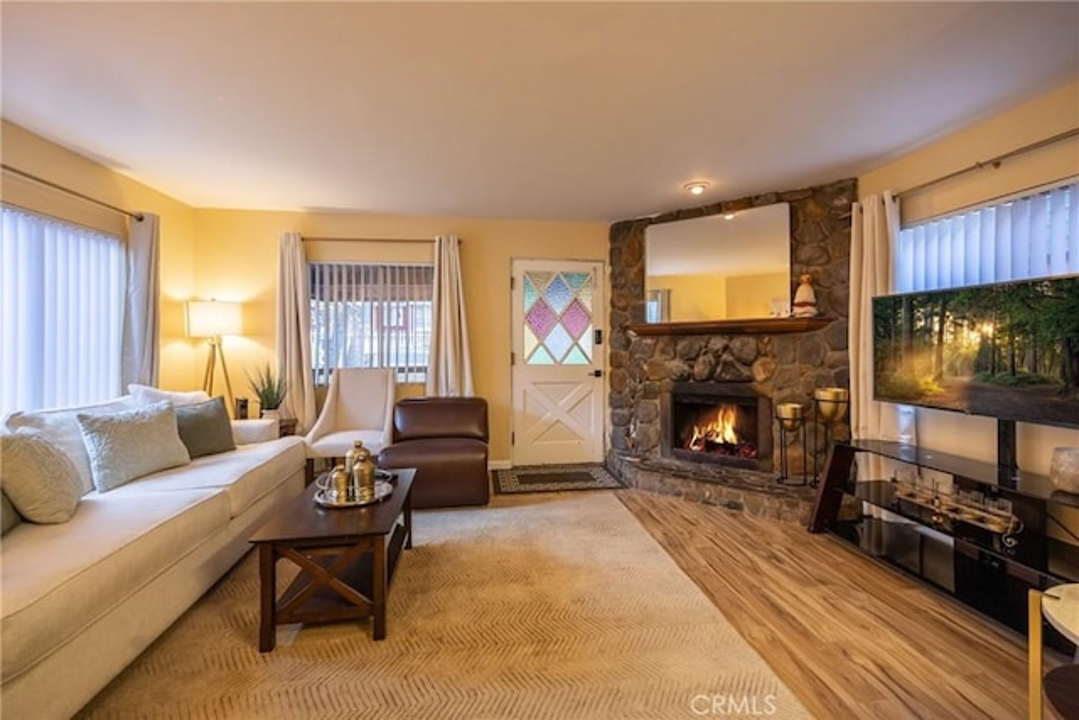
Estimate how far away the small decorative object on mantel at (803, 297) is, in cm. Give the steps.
Edge pixels: (805, 272), (804, 316)
True span ≈ 31.6 cm
Span in the image = √((805 − 804)² + (316 − 272)²) = 44 px
Focal length ≈ 480 px
Depth = focal length × true span ÷ span in the image = 480 × 31.6 ÷ 44 = 344.7 cm
